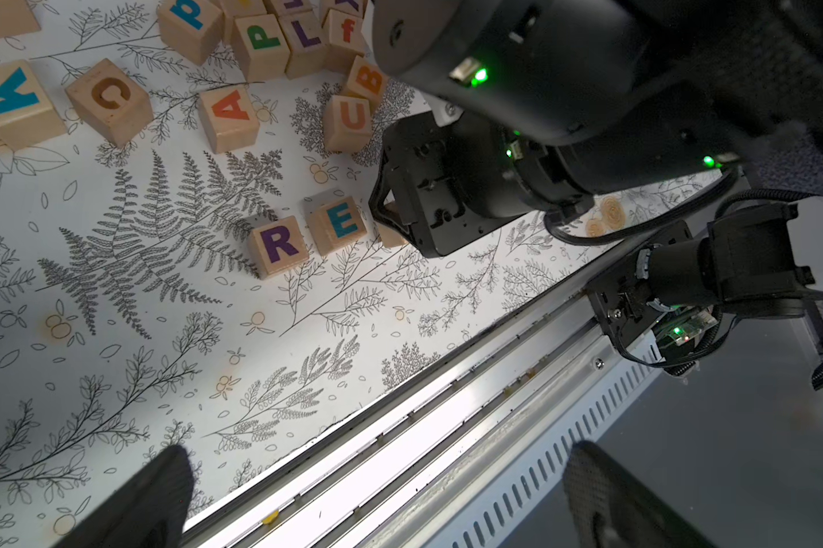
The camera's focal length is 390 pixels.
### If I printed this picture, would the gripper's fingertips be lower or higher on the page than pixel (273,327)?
lower

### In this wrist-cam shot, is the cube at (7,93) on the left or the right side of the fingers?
left

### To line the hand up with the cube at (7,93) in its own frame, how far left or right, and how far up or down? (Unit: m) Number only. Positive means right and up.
-0.193, 0.061

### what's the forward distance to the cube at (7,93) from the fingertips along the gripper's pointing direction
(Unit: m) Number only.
0.152

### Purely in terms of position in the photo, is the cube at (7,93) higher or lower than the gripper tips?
higher

